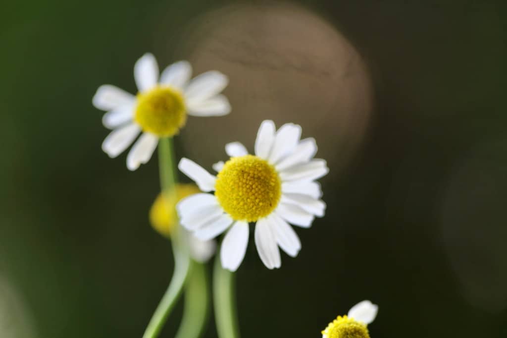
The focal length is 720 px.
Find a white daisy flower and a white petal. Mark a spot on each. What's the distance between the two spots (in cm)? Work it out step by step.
White daisy flower: at (257, 195), depth ≈ 8.7 cm
White petal: at (234, 246), depth ≈ 8.6 cm
Offset across the image ≈ 0.7 cm
Depth offset = 8.7 − 8.6 = 0.1 cm
Distance = √(offset across the image² + depth offset²) = √(0.7² + 0.1²) = 0.7 cm
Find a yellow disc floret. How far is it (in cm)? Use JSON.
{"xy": [248, 188], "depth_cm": 8.7}
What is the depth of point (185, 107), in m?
0.11
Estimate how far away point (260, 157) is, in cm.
8.8
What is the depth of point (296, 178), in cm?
8.8
